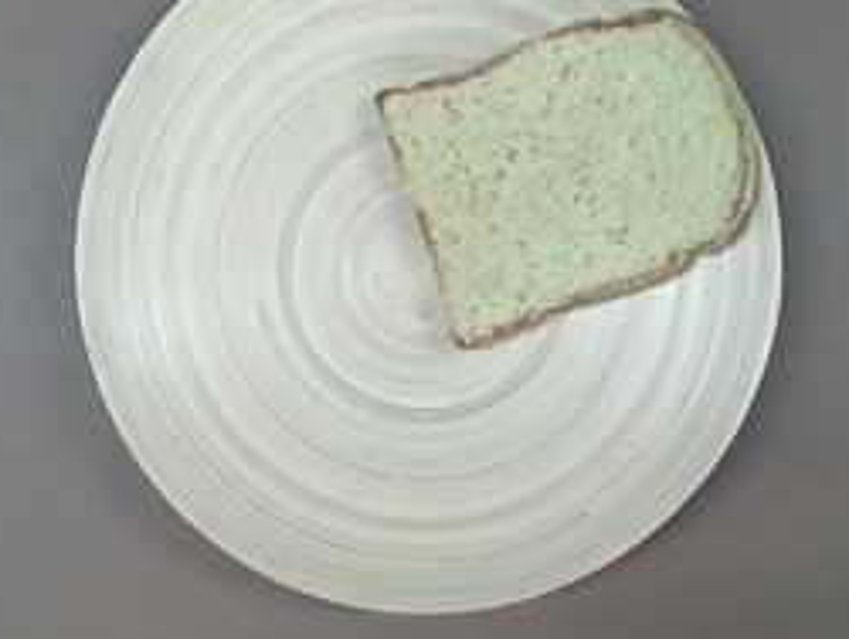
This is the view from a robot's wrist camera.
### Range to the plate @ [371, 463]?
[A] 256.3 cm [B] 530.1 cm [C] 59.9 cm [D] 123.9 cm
[C]

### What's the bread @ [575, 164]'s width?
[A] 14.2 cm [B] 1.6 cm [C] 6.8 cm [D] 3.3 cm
[A]

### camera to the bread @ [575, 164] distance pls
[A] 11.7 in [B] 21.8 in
[B]

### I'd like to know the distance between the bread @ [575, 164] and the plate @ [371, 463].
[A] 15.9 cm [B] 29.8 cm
[A]

